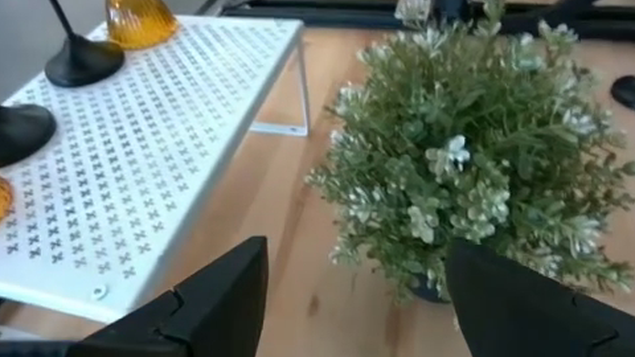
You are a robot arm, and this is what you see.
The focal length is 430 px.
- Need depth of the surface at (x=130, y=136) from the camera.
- 31.7 centimeters
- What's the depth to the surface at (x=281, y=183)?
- 46.4 centimeters
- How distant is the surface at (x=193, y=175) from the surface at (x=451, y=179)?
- 16.2 centimeters
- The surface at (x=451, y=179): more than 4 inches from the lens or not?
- yes
